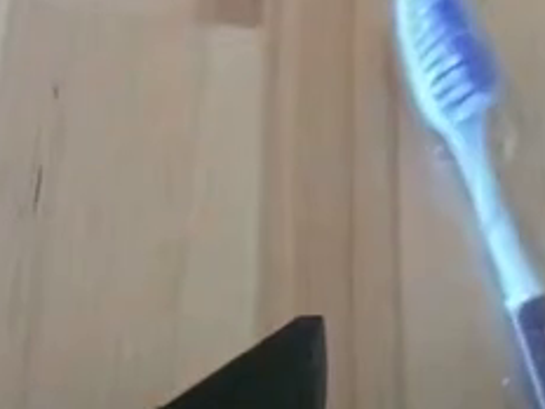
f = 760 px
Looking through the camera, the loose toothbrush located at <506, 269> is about 5.1 in away.
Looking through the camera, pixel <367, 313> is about 5.0 in away.
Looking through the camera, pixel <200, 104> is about 5.3 in away.
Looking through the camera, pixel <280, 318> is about 4.9 in away.
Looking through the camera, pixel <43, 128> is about 5.2 in away.
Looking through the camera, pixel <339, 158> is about 5.3 in away.
